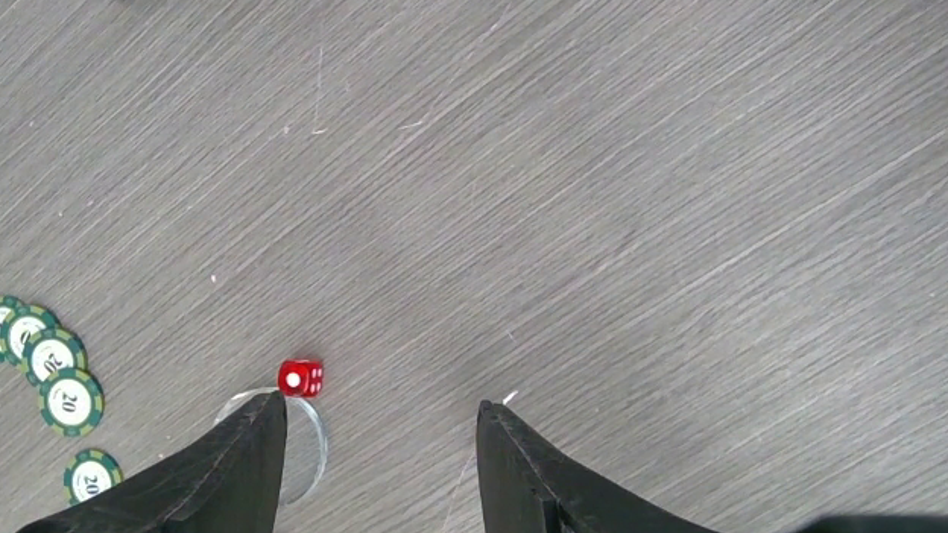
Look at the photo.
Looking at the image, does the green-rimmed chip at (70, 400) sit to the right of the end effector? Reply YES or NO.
NO.

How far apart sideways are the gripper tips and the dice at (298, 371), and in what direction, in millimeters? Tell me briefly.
Taken left-right from the claw, the dice at (298, 371) is located 42mm left.

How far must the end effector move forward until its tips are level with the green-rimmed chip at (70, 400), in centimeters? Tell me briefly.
To be level with the green-rimmed chip at (70, 400), the gripper must still advance 13.0cm.

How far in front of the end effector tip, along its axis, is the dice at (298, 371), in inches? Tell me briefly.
For the fingertips to be even with the dice at (298, 371), the arm must advance 4.5in.

